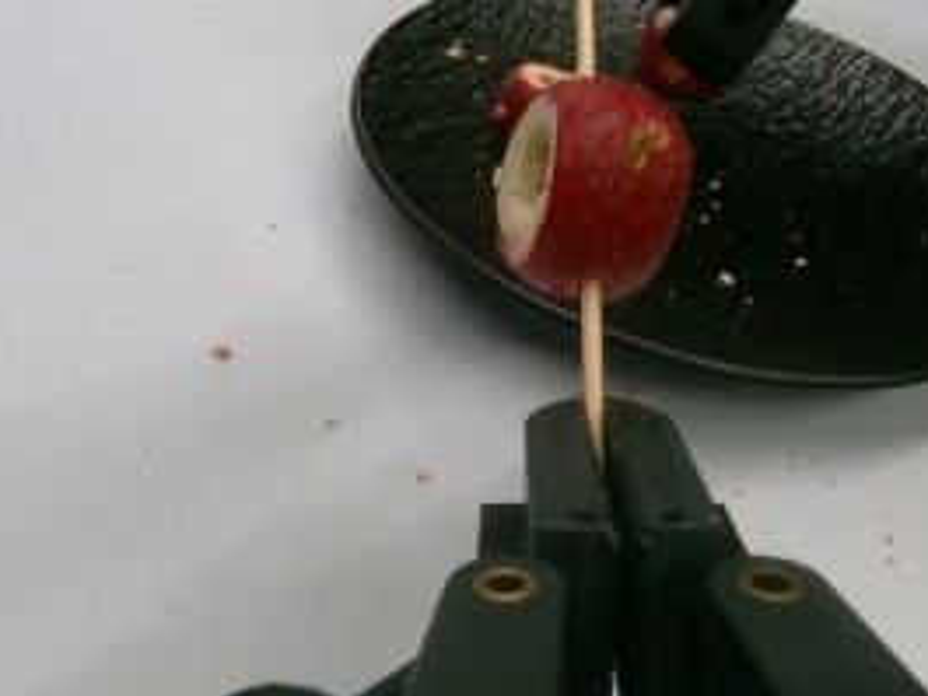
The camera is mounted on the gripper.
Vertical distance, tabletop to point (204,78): 0 centimeters.
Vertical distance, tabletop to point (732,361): 2 centimeters.
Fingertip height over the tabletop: 4 centimeters.
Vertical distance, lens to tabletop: 13 centimeters.
